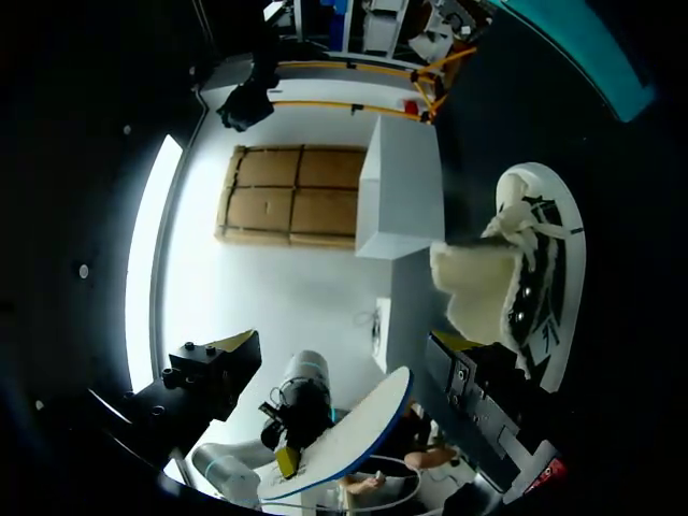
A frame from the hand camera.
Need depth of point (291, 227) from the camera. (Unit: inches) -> 60.5
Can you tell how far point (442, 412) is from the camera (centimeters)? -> 32.0
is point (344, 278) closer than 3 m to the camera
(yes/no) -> Yes
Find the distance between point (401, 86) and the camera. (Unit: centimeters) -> 162.5
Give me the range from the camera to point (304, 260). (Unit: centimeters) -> 160.1
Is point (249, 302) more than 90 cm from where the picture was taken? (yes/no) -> Yes
